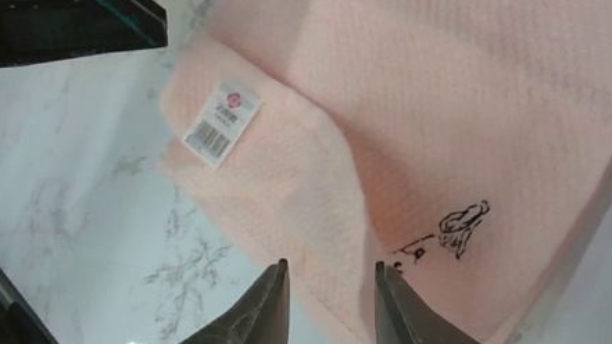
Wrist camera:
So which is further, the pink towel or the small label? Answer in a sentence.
I think the small label.
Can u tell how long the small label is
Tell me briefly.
Around 50 mm long.
